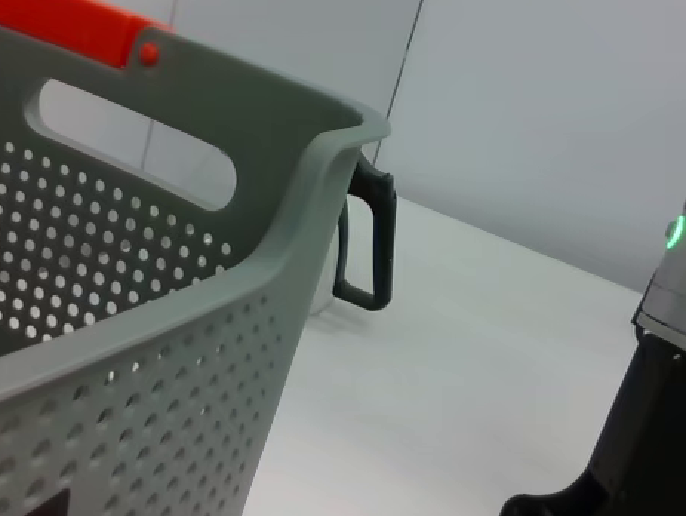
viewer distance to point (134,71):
14.7 in
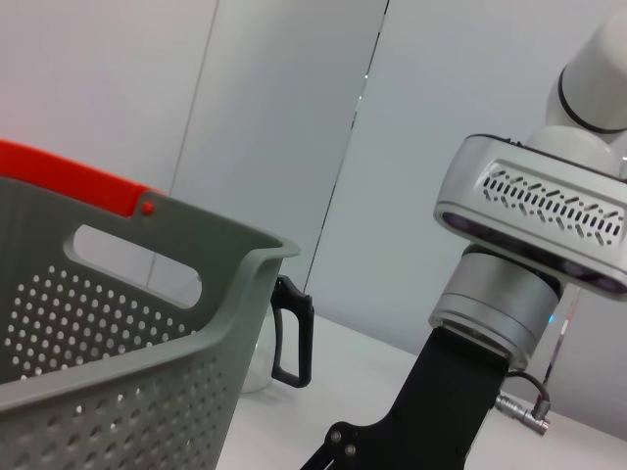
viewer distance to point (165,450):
10.1 in
